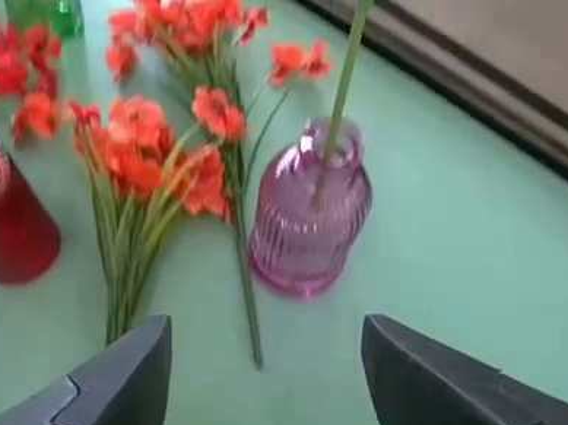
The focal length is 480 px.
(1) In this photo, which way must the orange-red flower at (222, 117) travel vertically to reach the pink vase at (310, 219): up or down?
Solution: down
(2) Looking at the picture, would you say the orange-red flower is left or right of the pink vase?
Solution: left
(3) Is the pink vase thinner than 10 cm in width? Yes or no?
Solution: Yes.
